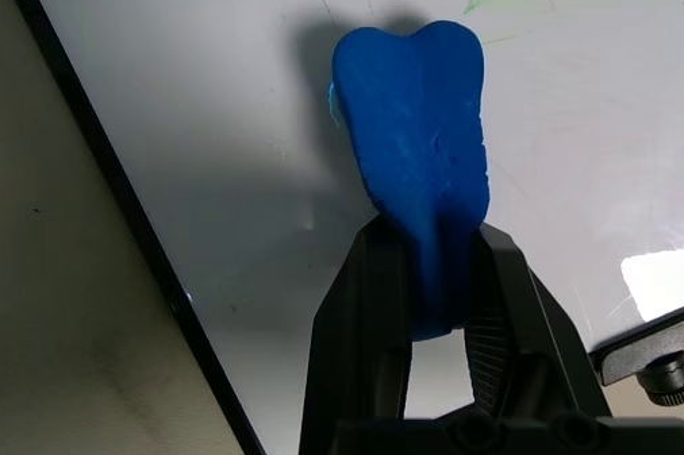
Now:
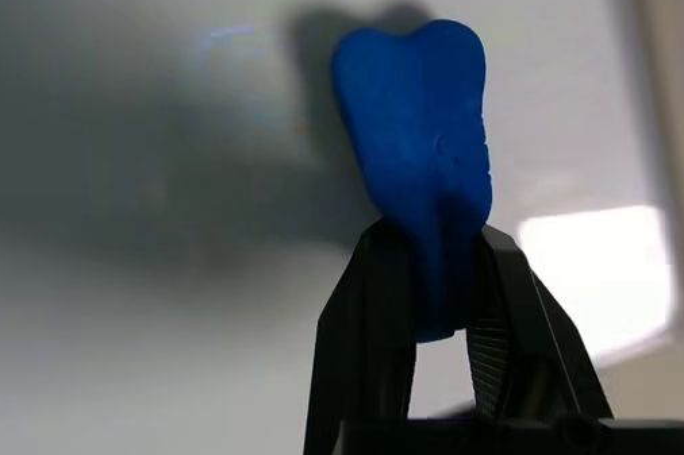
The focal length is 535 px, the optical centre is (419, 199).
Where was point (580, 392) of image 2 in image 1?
on the gripper
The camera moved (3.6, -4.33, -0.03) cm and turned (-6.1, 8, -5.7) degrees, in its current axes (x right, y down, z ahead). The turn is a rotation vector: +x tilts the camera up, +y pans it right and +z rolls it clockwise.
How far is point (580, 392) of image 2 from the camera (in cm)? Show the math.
In image 1: it moves with the camera, so can't triangulate
Depth by eye ≈ 8.8 cm
